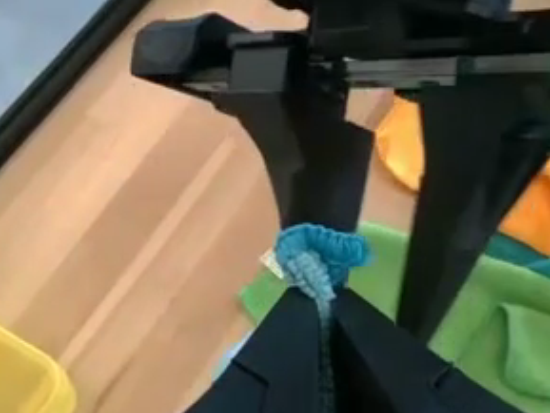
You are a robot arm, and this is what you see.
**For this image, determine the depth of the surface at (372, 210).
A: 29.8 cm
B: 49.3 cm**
B

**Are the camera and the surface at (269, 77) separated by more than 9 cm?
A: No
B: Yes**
B

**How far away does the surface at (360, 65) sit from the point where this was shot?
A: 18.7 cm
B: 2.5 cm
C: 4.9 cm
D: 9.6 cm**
A

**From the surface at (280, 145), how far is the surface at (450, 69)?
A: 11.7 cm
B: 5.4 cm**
B

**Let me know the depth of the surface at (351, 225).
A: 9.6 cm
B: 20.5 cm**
B

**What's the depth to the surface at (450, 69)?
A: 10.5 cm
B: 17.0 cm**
B

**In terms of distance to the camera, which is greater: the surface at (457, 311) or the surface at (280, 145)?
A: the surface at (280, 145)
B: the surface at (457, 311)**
B

